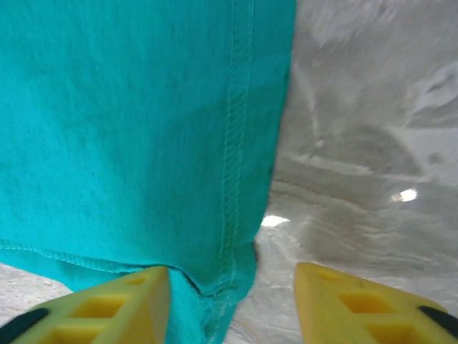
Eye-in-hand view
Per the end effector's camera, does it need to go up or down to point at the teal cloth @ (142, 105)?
Up.
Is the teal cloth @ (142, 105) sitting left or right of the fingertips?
Left.
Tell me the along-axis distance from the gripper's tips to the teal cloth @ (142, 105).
Around 24 mm.
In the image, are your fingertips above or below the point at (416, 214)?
Below.
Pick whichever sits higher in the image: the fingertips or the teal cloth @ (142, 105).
The teal cloth @ (142, 105).
